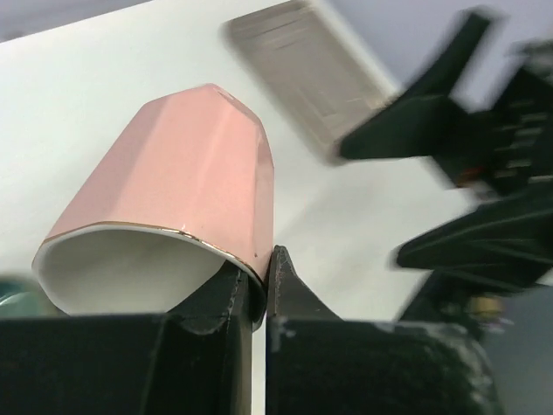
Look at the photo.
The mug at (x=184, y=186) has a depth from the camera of 112mm.
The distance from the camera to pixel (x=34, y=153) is 446mm.
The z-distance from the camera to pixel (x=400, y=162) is 717mm.
